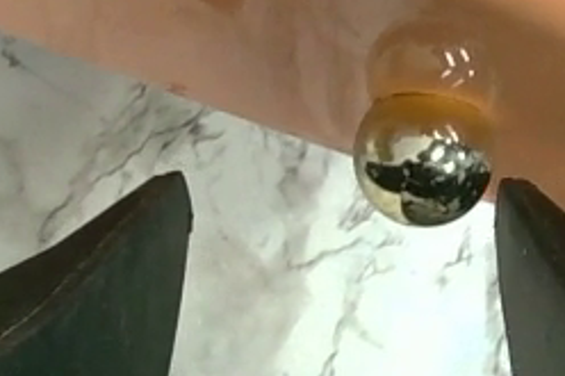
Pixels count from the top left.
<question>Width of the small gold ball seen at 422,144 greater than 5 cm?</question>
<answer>No</answer>
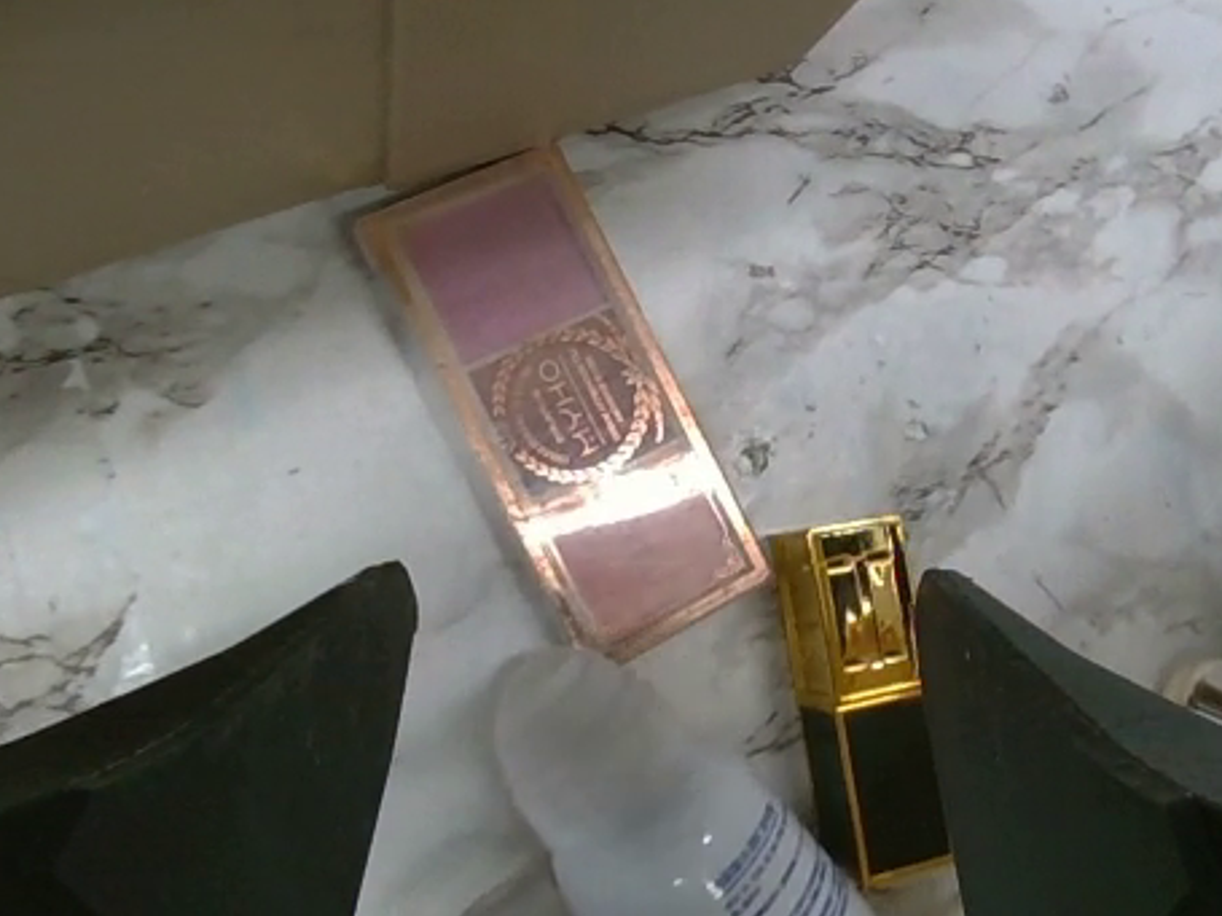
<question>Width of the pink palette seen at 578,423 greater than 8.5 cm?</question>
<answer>No</answer>
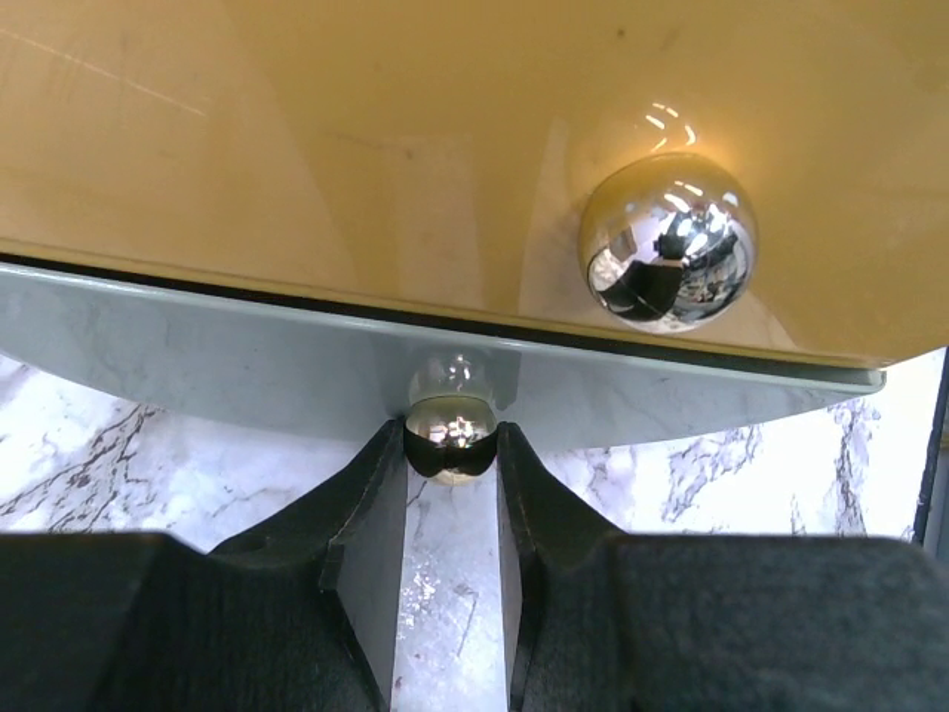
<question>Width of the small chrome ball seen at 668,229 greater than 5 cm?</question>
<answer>No</answer>
